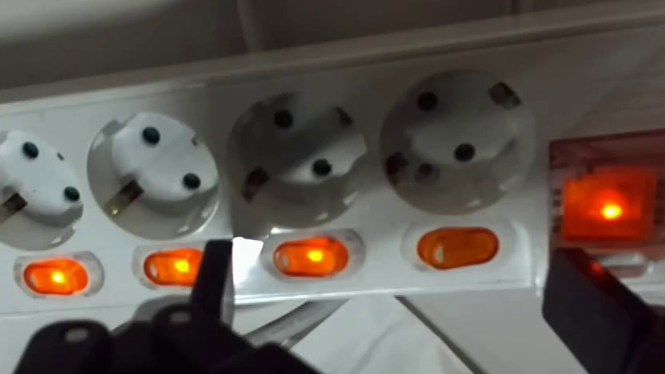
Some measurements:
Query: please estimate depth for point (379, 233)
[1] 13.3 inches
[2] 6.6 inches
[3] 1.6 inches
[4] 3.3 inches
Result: 2
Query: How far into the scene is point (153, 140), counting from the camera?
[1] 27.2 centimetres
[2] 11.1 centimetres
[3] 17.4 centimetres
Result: 3
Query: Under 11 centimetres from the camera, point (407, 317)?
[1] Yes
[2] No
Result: 2
